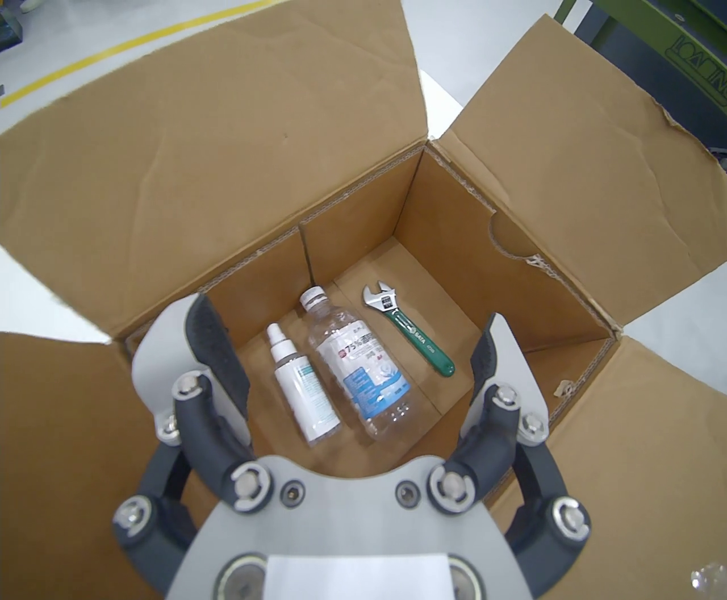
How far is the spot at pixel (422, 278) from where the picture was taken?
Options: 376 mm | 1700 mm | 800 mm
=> 376 mm
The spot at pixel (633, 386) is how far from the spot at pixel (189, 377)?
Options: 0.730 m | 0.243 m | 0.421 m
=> 0.243 m
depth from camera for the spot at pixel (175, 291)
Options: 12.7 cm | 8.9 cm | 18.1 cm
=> 18.1 cm
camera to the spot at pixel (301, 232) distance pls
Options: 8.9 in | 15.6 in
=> 8.9 in
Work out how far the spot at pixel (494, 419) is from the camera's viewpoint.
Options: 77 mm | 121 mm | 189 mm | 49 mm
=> 77 mm
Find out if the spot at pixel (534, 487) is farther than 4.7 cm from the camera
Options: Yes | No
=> Yes
